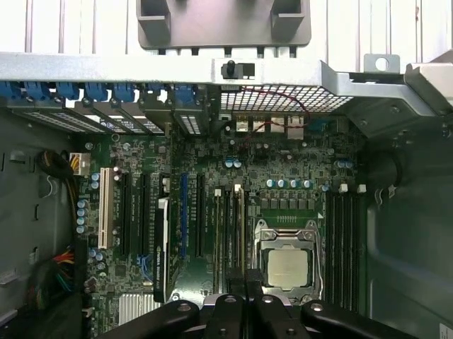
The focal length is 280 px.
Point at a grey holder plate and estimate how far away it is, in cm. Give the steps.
Pixel: (170, 24)
Edges: (139, 24), (310, 24)
Apparent size = 310 − 139 = 171 px
Physical size ≈ 20.0 cm
Depth = focal length × physical size ÷ apparent size = 280 × 20.0 ÷ 171 = 32.7 cm
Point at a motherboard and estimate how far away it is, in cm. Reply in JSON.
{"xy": [178, 211], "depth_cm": 27.4}
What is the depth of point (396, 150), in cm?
26.4
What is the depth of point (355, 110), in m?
0.26
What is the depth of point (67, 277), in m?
0.27
